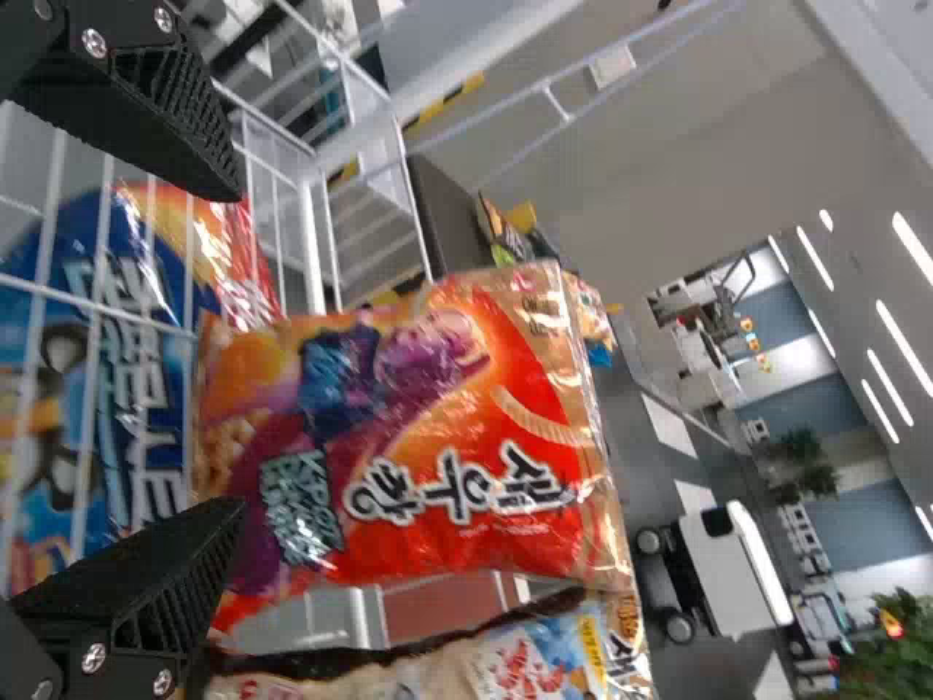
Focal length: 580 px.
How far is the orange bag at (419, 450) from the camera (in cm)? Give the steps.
True size: about 18.8 cm
Edge pixels: (194, 486), (597, 423)
Size in the image = sqrt((597 - 194)^2 + (486 - 423)^2) = 408 px
Depth = focal length * true size / size in the image = 580 * 18.8 / 408 = 26.7 cm
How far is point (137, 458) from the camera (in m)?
0.314
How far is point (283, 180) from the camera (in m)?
0.462
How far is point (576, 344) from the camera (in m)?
0.293
